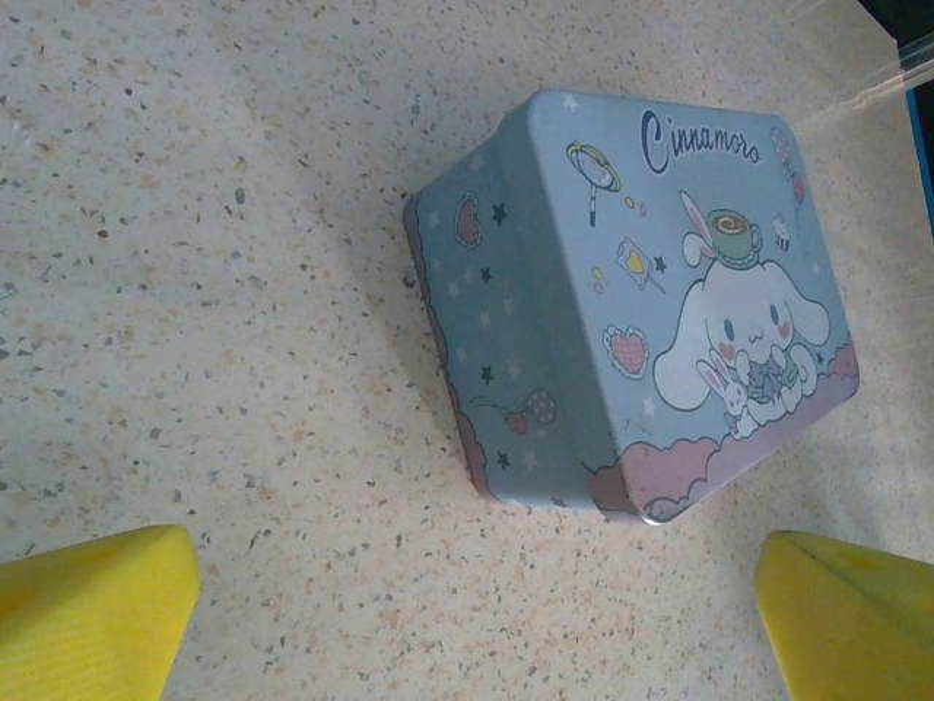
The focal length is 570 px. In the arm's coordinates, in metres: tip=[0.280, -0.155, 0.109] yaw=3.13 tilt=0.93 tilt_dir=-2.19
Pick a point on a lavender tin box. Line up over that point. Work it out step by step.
Lavender tin box: pixel (637, 317)
Going straight down, the gripper lands at: (278, 527)
Error right in the picture ≈ 0.075 m
Error up in the picture ≈ 0.061 m
Picture right, in the arm's axes = (cos(yaw), sin(yaw)) = (cos(3.13), sin(3.13)) = (-1.000, 0.012)
Picture up, in the arm's axes = (-sin(yaw), cos(yaw)) = (-0.012, -1.000)
Move = error right × picture right + error up × picture up = 0.075 × (-1.000, 0.012) + 0.061 × (-0.012, -1.000) = (-0.076, -0.060) m
Target = tip + move = (0.280, -0.155) + (-0.076, -0.060) = (0.204, -0.215) m
Distance to move = √((-0.076)² + (-0.060)²) = 0.097 m
Lined up already (within 0.02 m)? 0.097 ≥ 0.02, so no
